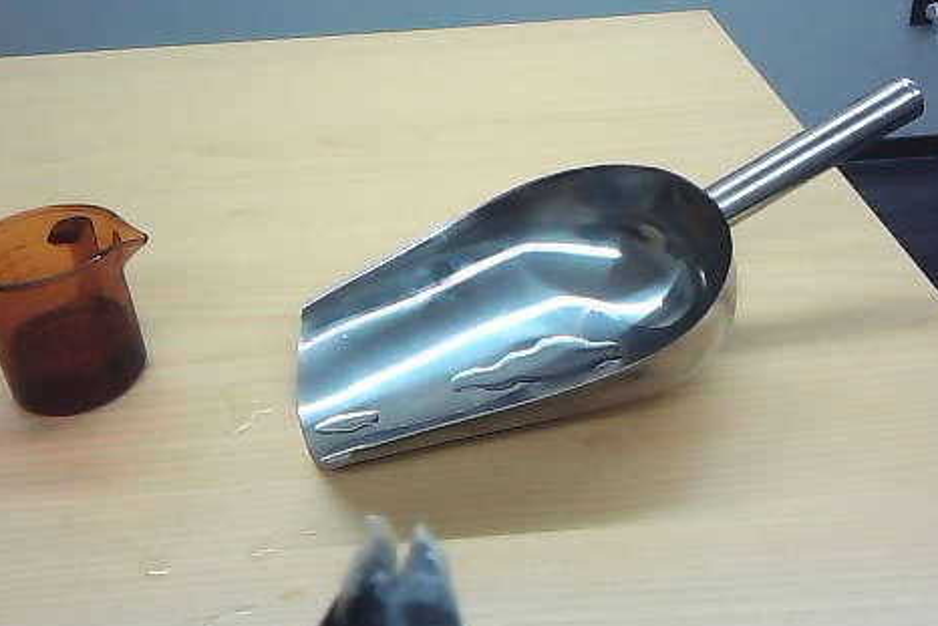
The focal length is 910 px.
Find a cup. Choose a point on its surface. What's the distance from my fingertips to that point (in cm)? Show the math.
Where the fingertips would meet: pixel (403, 558), depth ≈ 9.6 cm
Cup: pixel (47, 306), depth ≈ 32.7 cm
Ahead = object depth - fingertip depth = 32.7 - 9.6 = 23.1 cm
Right of the fingertips ≈ -14.8 cm
Down from the fingertips ≈ 0.0 cm
Total distance = sqrt(ahead^2 + right^2 + down^2) = sqrt(23.1^2 + (-14.8)^2 + 0.0^2) = 27.4 cm
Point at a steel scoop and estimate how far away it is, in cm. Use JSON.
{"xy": [528, 302], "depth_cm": 35.9}
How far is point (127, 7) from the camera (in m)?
1.803
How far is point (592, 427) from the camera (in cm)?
32.8
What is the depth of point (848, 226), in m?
0.434
